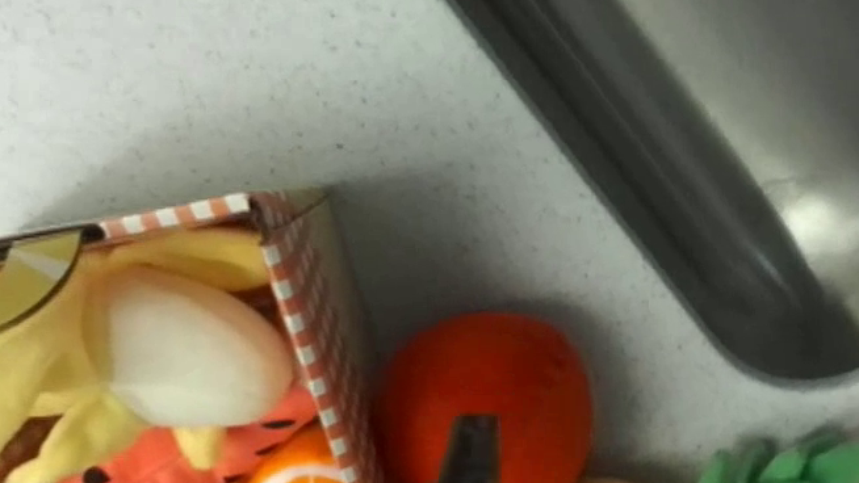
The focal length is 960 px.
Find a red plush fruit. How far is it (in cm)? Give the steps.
Location: (491, 362)
Edge pixels: (384, 378), (587, 451)
Span in pixels = sqrt((587 - 384)^2 + (451 - 378)^2) = 216 px
Actual span ≈ 7.6 cm
Distance = focal length * actual span / span in pixels = 960 * 7.6 / 216 = 33.8 cm
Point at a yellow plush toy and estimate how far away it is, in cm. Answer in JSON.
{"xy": [141, 352], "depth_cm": 29.6}
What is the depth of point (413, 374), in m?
0.326
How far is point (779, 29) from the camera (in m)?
0.459
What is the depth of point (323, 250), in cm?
32.1
